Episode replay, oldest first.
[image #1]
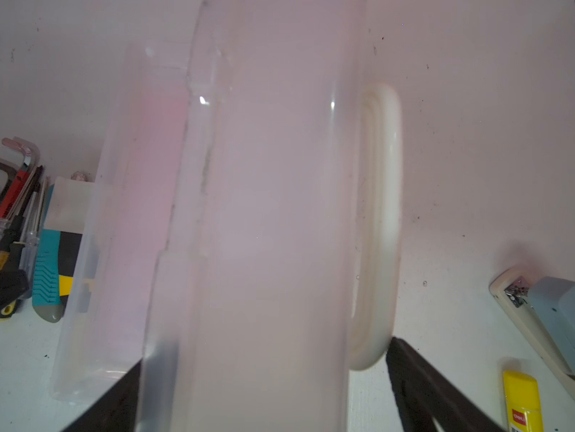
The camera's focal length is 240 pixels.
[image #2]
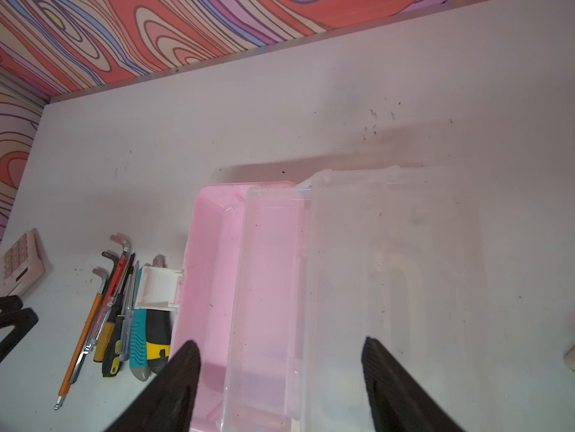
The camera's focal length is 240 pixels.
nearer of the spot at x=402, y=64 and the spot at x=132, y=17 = spot at x=402, y=64
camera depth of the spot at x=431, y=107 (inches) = 14
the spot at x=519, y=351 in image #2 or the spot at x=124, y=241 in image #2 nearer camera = spot at x=519, y=351 in image #2
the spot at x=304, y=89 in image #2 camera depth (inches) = 16
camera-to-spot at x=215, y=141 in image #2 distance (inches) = 17
